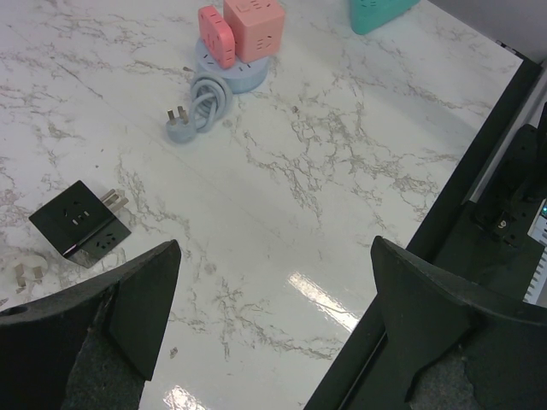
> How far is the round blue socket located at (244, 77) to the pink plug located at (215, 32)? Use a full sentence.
The distance of the round blue socket located at (244, 77) from the pink plug located at (215, 32) is about 67mm.
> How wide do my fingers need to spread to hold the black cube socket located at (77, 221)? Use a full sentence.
The span of the black cube socket located at (77, 221) from edge to edge is 82mm.
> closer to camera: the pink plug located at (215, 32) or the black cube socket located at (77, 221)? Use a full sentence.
Of the pink plug located at (215, 32) and the black cube socket located at (77, 221), nearest the camera position is the black cube socket.
